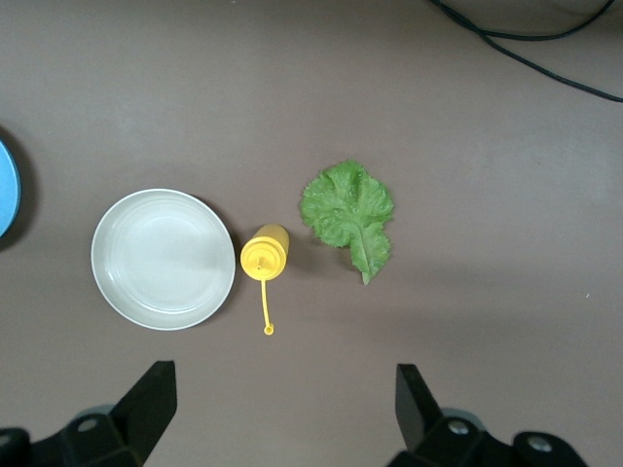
The lettuce: how wide? (in m) Return JSON.
=> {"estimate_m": 0.140}
From this vantage point, how far off is the yellow squeeze bottle? (in m) Return JSON.
=> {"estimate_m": 0.382}
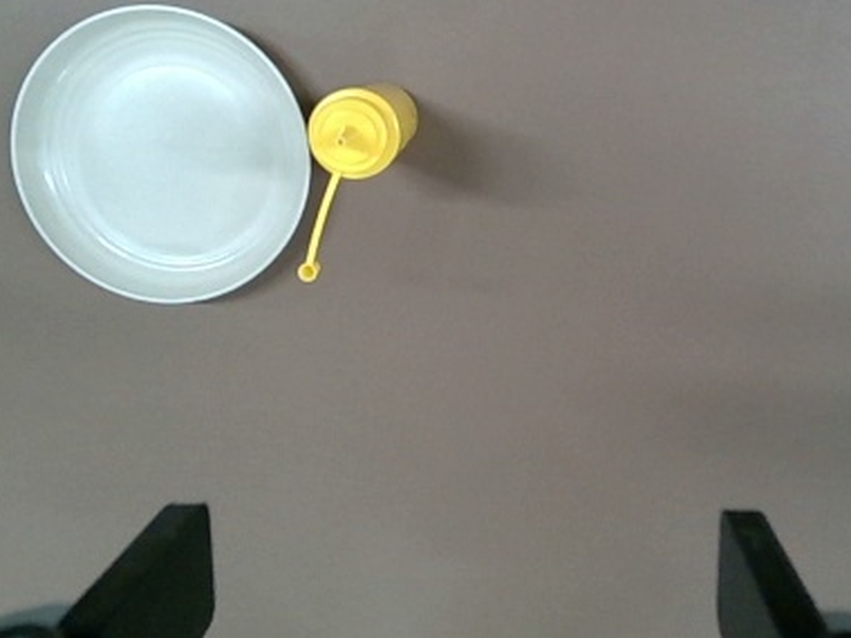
The plate at [157, 130]: how wide? (in m) Return JSON.
=> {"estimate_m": 0.199}
From this vantage point, how far off is the plate at [157, 130]? (in m) Return JSON.
=> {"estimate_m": 0.585}
